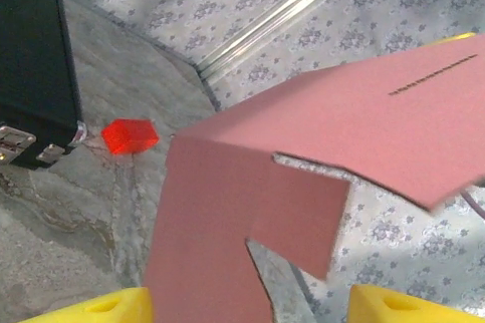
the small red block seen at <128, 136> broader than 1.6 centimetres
Yes.

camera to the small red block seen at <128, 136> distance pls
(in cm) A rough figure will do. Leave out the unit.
43

